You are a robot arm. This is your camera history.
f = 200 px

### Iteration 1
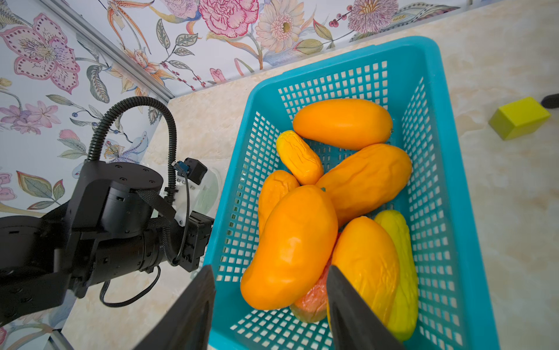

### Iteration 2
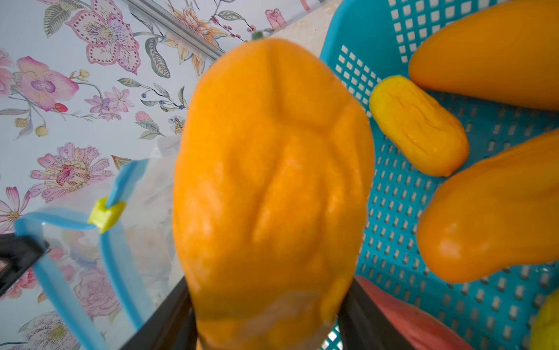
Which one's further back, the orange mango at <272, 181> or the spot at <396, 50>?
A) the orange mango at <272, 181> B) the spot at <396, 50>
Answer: B
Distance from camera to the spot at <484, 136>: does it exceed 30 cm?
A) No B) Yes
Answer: A
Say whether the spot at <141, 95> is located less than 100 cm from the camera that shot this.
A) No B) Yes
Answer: B
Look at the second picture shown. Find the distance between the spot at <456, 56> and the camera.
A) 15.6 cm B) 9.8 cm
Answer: A
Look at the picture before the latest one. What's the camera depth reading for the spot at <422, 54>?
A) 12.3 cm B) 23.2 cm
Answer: B
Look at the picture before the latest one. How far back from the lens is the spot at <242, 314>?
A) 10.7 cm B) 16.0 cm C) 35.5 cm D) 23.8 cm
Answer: D
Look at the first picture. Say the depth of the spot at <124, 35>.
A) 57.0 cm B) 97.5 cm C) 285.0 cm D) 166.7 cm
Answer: A
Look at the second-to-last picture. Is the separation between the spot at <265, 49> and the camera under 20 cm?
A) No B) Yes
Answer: A
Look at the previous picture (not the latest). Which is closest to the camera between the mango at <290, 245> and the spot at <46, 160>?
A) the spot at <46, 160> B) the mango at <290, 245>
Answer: B
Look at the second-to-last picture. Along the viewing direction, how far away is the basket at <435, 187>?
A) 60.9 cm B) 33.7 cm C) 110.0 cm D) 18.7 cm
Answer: D
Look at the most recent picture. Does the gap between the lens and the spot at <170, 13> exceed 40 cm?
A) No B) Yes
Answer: B
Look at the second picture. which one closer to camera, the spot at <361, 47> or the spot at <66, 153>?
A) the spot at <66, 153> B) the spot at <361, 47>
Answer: B
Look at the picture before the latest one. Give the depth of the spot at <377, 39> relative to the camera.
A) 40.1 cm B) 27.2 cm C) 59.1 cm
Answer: A
